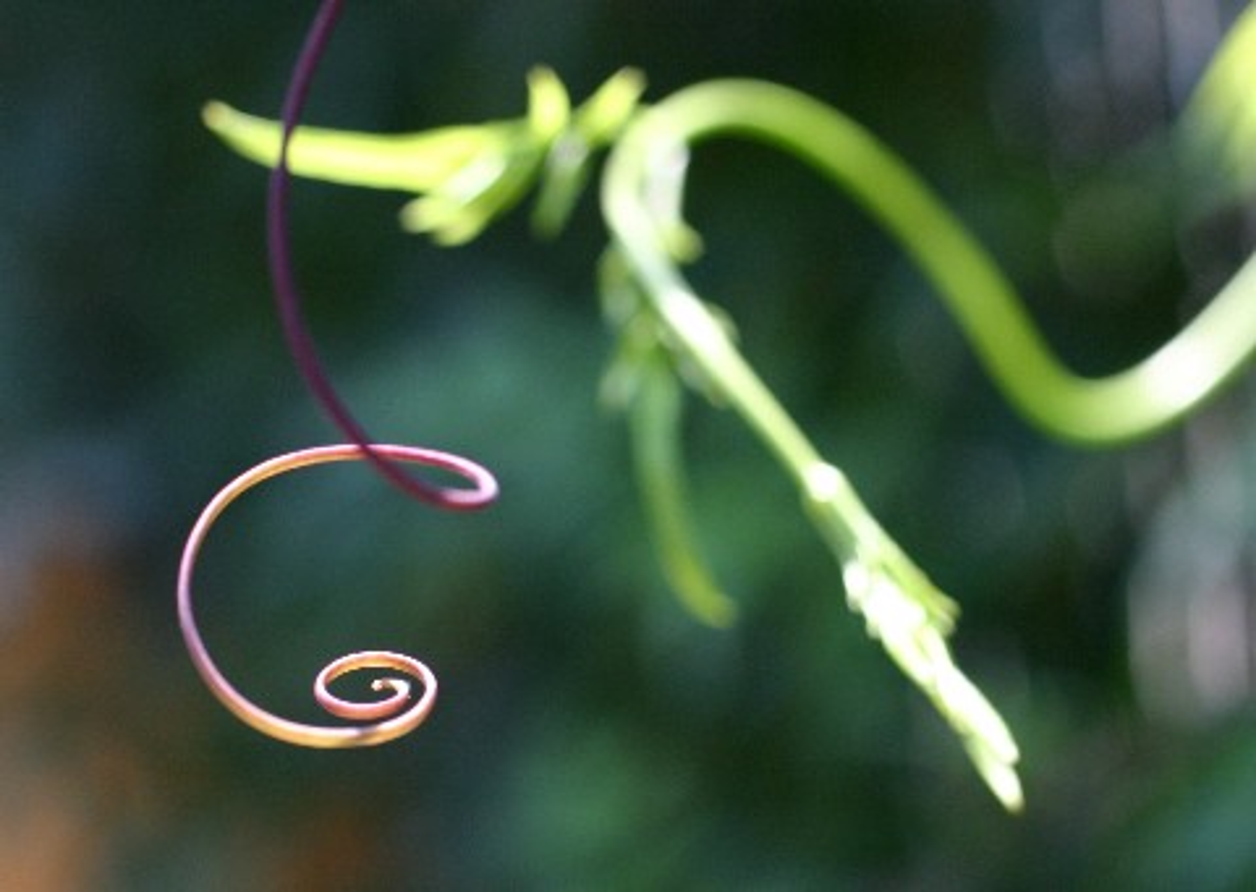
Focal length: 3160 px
closer to camera: the curving green stem located at (964, 296) or the tendril loop?
A: the curving green stem
B: the tendril loop
-> B: the tendril loop
Looking at the picture, what's the actual width of the green leaf tip located at (459, 158) in millimeters?
-> 8 millimetres
What's the grasp width for the tendril loop in millimeters?
-> 17 millimetres
Before I go further, how long is the green leaf tip located at (459, 158)?
A: 29 millimetres
B: 59 millimetres
C: 14 millimetres
D: 7 millimetres
-> A: 29 millimetres
Find the real distance, not the image one, between the green leaf tip located at (459, 158) and the curving green stem located at (964, 296).
A: 40 millimetres
B: 22 millimetres
-> A: 40 millimetres
